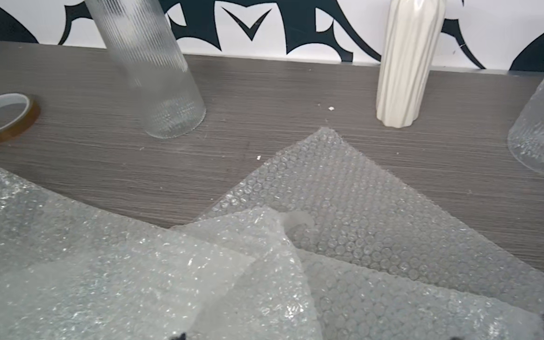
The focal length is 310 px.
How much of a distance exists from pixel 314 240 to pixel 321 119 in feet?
0.582

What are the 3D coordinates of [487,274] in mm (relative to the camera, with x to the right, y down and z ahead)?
(199, 90, 261)

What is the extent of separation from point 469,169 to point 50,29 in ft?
2.499

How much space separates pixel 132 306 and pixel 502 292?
1.088ft

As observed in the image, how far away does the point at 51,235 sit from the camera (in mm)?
367

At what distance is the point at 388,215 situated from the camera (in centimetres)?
31.5

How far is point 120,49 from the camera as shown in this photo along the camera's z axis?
0.363 meters

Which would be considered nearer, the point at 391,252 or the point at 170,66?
the point at 391,252

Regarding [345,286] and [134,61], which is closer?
[345,286]

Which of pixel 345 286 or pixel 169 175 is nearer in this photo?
pixel 345 286

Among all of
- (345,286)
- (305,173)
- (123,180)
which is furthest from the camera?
(123,180)

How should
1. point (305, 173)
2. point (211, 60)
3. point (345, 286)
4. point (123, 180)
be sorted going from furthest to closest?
point (211, 60) > point (123, 180) > point (305, 173) > point (345, 286)

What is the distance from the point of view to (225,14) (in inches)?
21.75

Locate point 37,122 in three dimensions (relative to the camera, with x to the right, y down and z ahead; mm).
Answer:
(-328, -63, 512)

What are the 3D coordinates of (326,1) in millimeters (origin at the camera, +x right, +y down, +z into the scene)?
(88, -248, 489)

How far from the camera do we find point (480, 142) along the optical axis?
14.16 inches

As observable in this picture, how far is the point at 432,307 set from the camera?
252 mm

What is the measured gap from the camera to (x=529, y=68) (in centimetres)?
45.4

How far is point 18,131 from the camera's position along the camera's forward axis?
0.494 m

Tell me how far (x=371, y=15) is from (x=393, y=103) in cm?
18.6

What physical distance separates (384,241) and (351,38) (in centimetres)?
34.8

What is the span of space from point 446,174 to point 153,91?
1.158 ft

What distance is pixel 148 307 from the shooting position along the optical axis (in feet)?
0.995
